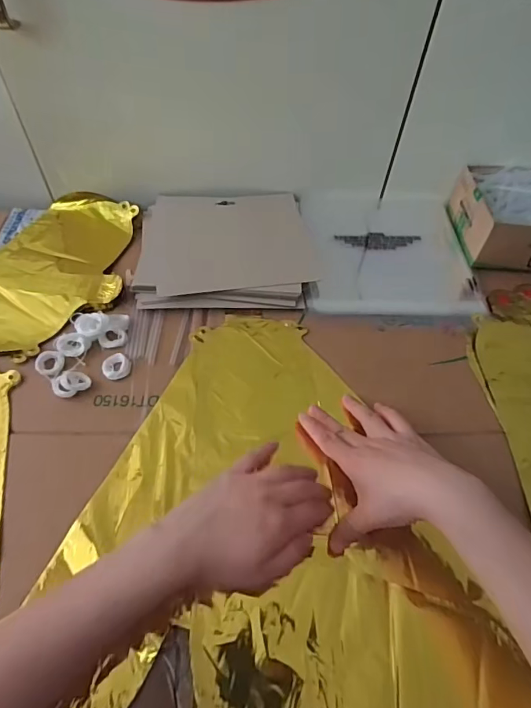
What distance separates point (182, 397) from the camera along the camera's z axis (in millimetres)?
468

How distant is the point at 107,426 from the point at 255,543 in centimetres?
19.0

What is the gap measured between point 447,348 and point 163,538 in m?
0.361

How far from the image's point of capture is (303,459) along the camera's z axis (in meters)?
0.439

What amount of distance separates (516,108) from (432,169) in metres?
0.118

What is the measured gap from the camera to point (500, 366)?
0.514 m

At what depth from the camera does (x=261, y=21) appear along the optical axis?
58.1 cm

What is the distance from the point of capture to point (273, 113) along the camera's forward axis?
65.4 cm

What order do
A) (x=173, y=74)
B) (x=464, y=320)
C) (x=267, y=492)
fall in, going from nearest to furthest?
(x=267, y=492) → (x=464, y=320) → (x=173, y=74)

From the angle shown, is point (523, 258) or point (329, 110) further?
point (329, 110)

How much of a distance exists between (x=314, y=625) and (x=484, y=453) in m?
0.223

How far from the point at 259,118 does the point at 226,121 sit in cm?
5.0

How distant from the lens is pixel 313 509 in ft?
1.273

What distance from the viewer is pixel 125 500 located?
413mm

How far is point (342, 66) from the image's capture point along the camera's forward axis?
1.982ft

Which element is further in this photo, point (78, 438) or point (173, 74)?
point (173, 74)

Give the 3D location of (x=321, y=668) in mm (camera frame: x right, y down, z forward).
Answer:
(41, 233, 363)

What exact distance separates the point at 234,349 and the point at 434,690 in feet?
1.073

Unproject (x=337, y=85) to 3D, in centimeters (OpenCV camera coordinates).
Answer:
(10.1, -37.9, 62.0)

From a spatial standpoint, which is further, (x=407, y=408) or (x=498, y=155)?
(x=498, y=155)

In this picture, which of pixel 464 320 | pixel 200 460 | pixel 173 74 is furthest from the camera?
pixel 173 74

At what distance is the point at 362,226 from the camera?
0.696 meters

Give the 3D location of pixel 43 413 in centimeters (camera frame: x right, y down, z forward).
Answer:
(-21.5, 5.7, 44.9)
